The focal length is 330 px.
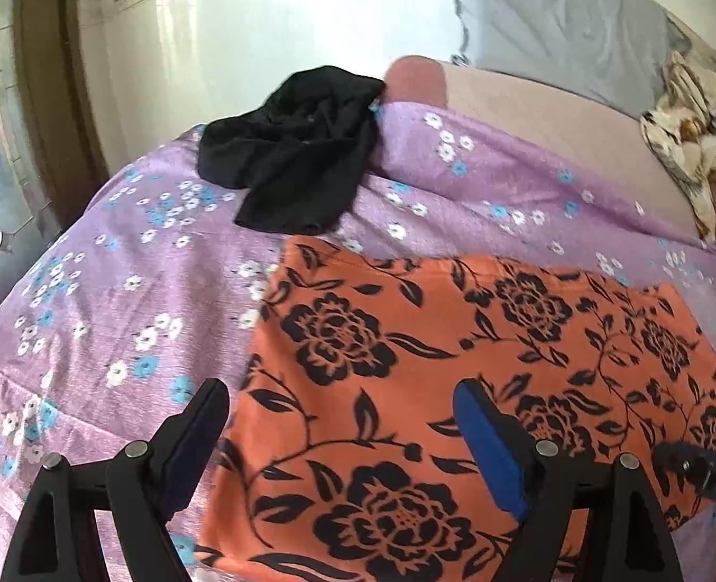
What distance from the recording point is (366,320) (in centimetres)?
23.5

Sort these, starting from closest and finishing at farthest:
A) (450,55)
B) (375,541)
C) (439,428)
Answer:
(375,541)
(439,428)
(450,55)

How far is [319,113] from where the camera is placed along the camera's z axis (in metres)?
0.497

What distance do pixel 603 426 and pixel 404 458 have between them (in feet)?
0.462

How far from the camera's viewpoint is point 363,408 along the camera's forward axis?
0.184 m

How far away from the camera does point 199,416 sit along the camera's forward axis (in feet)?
0.274

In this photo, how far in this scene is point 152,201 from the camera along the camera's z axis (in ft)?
1.397

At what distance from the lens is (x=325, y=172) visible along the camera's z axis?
41.4 centimetres

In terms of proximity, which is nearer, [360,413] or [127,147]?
[360,413]

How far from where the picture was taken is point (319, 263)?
10.38 inches

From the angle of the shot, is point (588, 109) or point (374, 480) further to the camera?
point (588, 109)

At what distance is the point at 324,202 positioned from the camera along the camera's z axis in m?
0.386

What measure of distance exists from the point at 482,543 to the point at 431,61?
686 mm

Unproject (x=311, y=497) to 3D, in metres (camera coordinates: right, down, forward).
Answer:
(-0.022, 0.105, 0.140)

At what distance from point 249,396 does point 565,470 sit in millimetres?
165

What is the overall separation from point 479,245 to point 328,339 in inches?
9.11

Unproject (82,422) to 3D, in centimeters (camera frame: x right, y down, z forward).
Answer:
(-21.4, 10.4, 17.0)

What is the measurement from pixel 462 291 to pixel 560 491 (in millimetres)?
217

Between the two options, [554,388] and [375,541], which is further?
[554,388]

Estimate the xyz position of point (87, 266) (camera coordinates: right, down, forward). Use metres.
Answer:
(-0.355, -0.033, 0.318)

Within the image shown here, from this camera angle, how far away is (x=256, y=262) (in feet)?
1.060

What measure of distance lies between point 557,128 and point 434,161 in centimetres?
23.2

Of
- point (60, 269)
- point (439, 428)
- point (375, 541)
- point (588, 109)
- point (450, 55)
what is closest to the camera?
point (375, 541)
